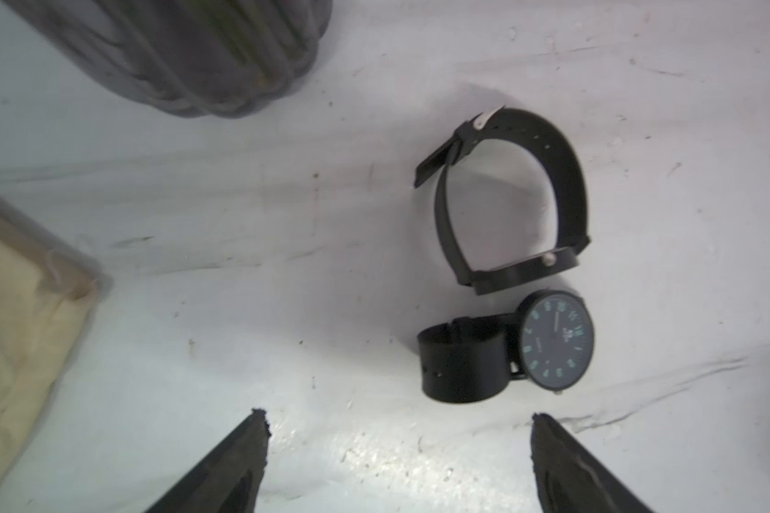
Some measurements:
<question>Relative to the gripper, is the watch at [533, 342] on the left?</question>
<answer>no</answer>
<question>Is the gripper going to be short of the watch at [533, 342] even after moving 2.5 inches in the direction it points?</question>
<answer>no</answer>
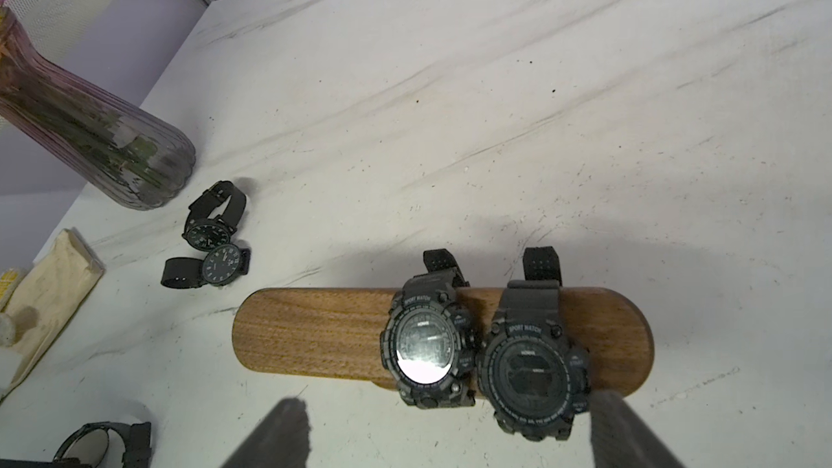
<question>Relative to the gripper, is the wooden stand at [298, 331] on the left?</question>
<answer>yes</answer>
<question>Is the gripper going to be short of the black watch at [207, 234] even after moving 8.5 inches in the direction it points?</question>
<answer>yes</answer>
